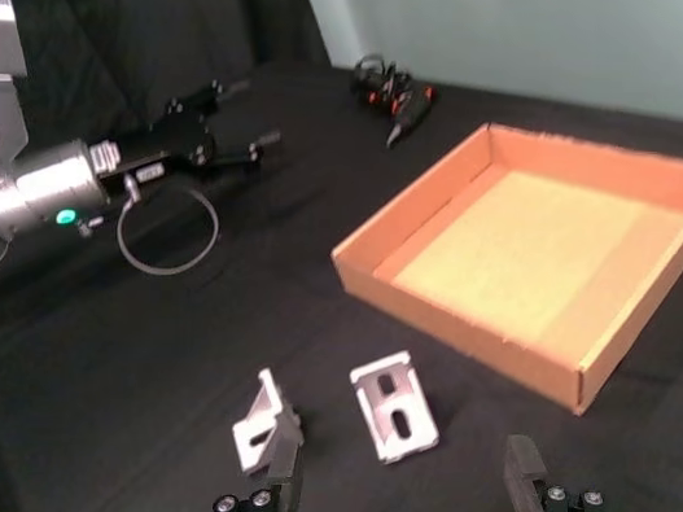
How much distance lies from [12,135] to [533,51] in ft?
2.566

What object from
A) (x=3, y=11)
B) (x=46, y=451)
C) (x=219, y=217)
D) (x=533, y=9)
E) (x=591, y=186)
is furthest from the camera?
(x=533, y=9)

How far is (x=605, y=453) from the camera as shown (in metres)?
0.257

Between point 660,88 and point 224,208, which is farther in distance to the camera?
point 660,88

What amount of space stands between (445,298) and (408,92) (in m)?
0.310

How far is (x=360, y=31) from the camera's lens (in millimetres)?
1170

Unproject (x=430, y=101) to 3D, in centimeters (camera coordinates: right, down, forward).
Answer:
(10.7, -18.4, 61.0)

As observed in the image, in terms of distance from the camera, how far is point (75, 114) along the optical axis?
862mm

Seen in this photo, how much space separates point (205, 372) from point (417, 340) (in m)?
0.162

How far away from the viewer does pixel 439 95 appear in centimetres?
63.1

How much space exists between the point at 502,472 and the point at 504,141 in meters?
0.298

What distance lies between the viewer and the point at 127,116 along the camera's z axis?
89.7 centimetres

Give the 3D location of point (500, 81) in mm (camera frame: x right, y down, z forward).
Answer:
(296, -325, 944)

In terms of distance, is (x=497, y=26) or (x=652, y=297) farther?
(x=497, y=26)

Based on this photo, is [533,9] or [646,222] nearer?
[646,222]

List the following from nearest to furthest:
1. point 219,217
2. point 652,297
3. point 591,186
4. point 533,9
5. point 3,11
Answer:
point 652,297 < point 3,11 < point 591,186 < point 219,217 < point 533,9

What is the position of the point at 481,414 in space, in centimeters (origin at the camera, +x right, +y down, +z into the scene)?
(8.3, 9.3, 29.4)

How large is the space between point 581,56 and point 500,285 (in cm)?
60.4

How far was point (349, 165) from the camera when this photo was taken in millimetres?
563

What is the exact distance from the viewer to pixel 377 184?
20.38 inches

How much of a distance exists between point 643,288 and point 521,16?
0.702 m

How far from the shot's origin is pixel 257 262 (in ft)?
1.551

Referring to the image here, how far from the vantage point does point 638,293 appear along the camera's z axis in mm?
278
